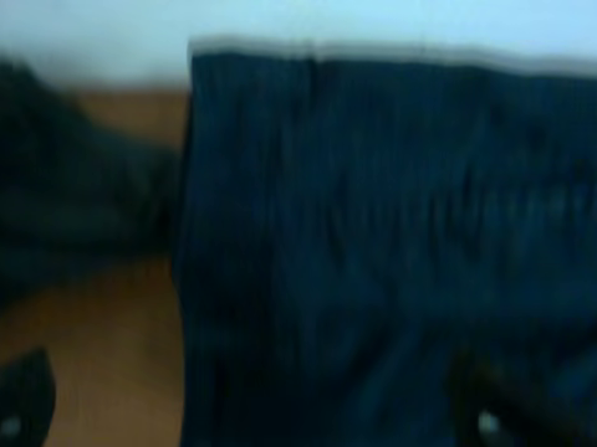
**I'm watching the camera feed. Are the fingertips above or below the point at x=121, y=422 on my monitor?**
Above.

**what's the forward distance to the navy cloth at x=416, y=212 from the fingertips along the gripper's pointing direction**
Roughly 14.0 cm.

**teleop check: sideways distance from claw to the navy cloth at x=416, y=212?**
Right: 9.4 cm.

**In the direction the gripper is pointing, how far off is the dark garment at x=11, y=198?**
Roughly 10.1 cm.

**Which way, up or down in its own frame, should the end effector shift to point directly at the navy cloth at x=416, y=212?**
Down.

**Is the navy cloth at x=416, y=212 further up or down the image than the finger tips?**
Up.

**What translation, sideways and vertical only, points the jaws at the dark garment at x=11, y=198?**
Left: 11.1 cm; up: 0.1 cm.

